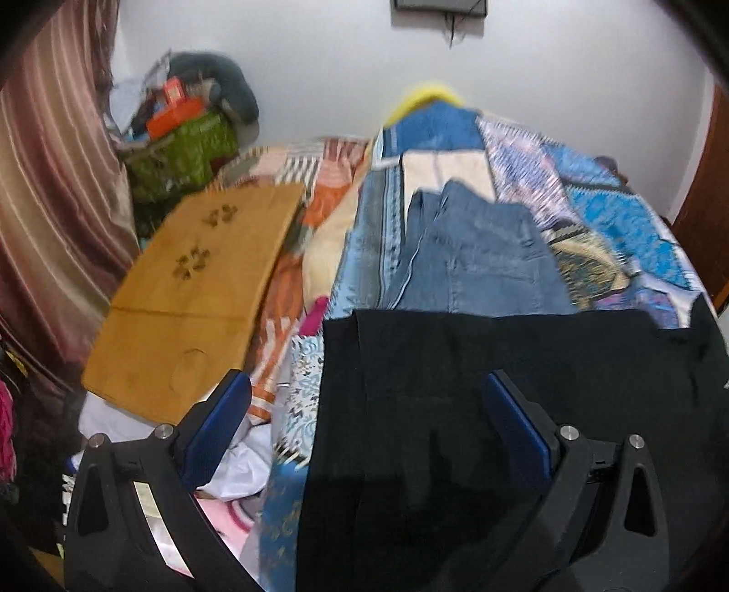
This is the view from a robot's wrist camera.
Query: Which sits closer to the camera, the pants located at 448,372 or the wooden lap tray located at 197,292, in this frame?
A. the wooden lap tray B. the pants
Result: B
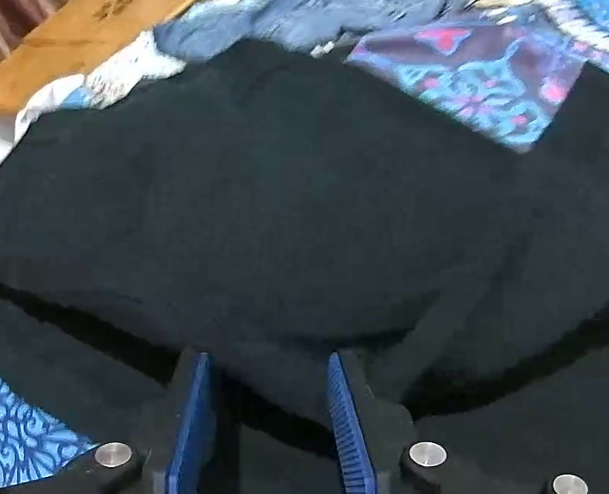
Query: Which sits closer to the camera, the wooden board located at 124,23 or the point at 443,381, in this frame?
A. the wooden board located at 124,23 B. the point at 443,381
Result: B
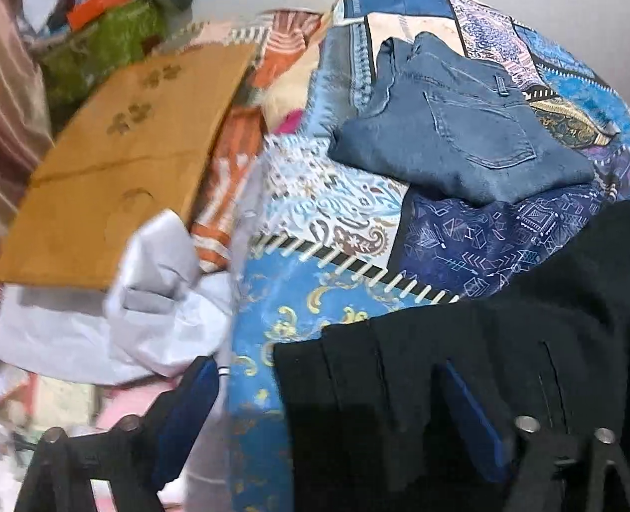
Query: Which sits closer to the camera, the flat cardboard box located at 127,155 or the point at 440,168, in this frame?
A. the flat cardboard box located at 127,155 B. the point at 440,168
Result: B
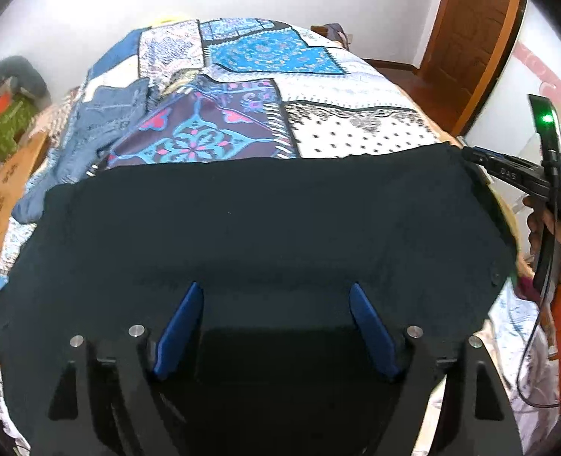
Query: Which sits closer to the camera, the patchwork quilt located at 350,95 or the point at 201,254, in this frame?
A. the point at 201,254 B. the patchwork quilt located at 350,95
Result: A
